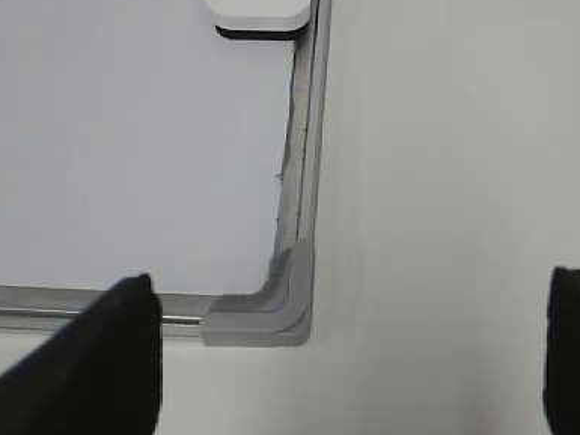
A string stretched from the spot at <293, 56> to the spot at <228, 399> would measure 20.0 centimetres.
A string stretched from the spot at <455, 259> to the spot at <356, 94> would measure 11.9 centimetres.
A string stretched from the spot at <238, 116> to the spot at <528, 324> would measure 18.6 centimetres.
The spot at <293, 56> has a depth from the camera of 43.0 centimetres.
